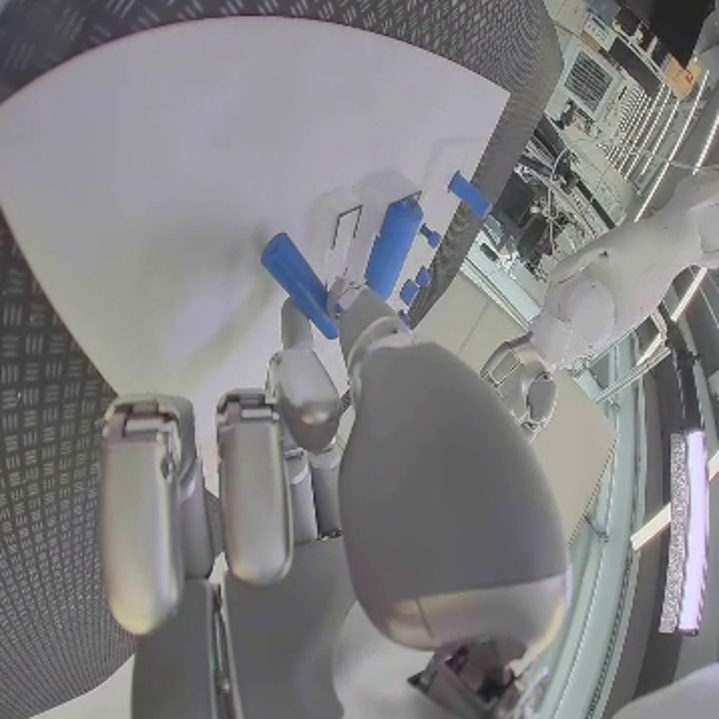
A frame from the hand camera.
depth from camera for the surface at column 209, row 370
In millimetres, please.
Around 129 millimetres.
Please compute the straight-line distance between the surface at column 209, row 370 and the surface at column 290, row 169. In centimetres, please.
8.9 centimetres
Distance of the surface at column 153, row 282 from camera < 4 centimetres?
no
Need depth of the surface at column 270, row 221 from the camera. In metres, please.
It's 0.108 metres away.
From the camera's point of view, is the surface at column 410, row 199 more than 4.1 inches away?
yes
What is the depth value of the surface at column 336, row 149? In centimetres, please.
It's roughly 11.1 centimetres from the lens.
